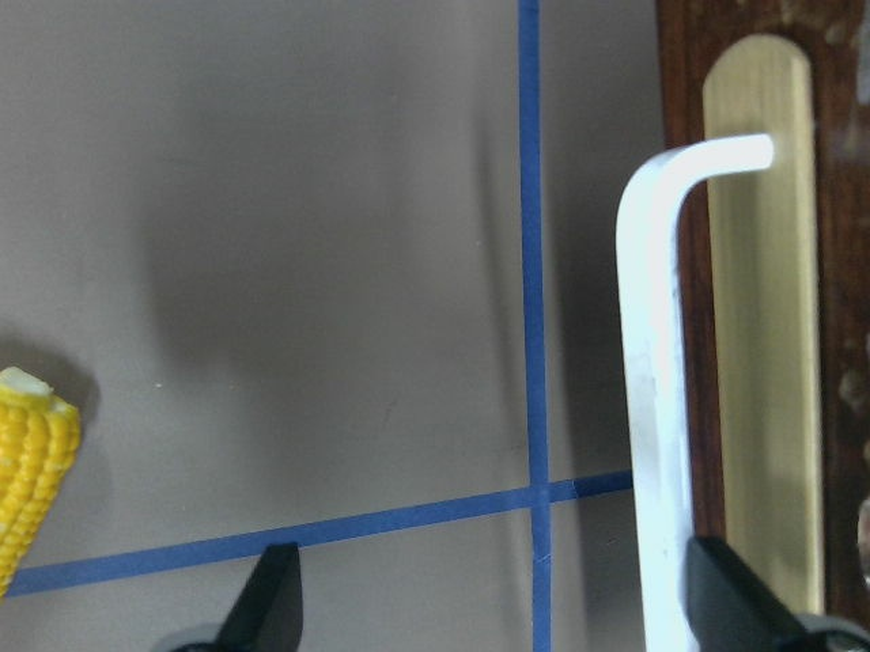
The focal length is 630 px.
(1) Is 0.2 m more than the distance from the fingertips to the white handle at [654, 196]? (yes/no)
Solution: yes
